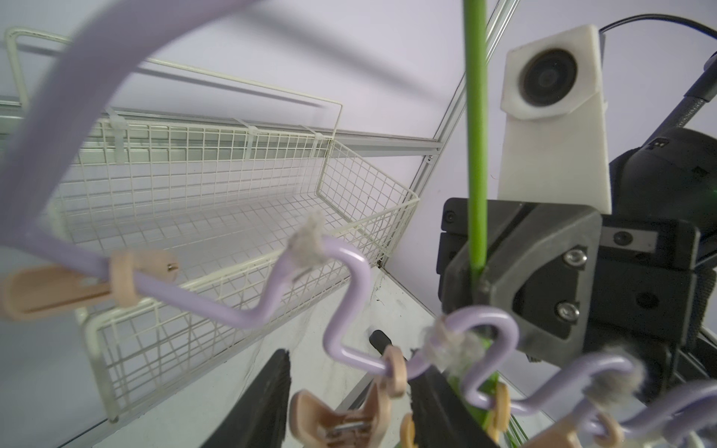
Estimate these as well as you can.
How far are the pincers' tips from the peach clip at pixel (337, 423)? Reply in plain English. Straight-line range from the fingertips to the peach clip at pixel (337, 423): 0.019 metres.
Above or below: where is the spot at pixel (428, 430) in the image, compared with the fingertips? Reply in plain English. In the image, the spot at pixel (428, 430) is below the fingertips.
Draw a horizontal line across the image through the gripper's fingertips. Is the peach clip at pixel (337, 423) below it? Yes.
